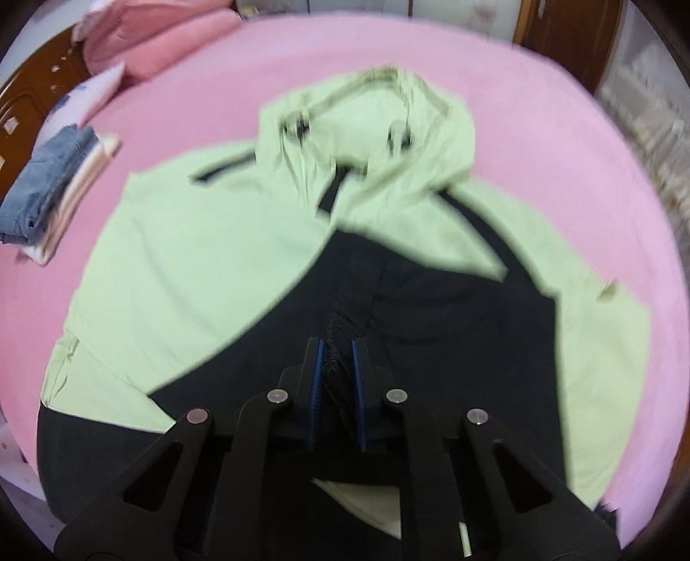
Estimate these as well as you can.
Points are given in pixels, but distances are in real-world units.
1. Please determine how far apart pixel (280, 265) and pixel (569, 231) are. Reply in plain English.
From pixel (280, 265) to pixel (569, 231) it is 325 mm.
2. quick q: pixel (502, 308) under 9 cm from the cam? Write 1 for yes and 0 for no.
0
